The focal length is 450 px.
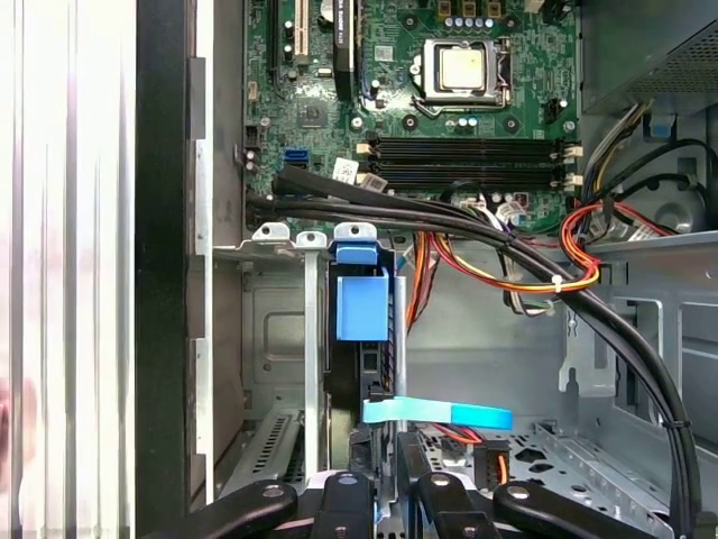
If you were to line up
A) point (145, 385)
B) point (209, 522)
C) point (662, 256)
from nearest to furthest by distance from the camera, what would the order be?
point (209, 522) → point (145, 385) → point (662, 256)

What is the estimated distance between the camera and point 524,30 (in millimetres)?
328

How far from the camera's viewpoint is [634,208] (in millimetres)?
338

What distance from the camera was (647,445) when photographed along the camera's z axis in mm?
255

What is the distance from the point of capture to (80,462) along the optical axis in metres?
0.33

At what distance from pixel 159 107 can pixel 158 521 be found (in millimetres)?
153

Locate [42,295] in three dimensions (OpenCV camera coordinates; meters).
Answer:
(-0.240, 0.016, 0.332)

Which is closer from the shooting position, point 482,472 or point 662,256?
point 482,472

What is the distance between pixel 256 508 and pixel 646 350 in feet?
0.69

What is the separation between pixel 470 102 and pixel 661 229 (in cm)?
15.4

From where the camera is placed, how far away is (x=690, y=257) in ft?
0.73

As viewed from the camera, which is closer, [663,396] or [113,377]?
[663,396]

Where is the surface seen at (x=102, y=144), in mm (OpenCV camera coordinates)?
(-196, -100, 335)

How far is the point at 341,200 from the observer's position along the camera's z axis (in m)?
0.26

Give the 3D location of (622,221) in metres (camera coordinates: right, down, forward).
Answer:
(0.189, -0.038, 0.317)

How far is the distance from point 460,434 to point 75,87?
1.199ft

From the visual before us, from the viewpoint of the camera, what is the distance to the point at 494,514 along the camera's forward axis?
103 millimetres

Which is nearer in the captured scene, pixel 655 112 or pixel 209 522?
pixel 209 522

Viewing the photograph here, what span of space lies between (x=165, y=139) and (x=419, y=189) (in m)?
0.19

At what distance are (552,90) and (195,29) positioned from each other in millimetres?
265

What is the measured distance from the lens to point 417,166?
0.32 meters

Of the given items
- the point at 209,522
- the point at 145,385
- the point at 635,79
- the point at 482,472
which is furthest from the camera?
the point at 635,79

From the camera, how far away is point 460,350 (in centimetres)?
34.1
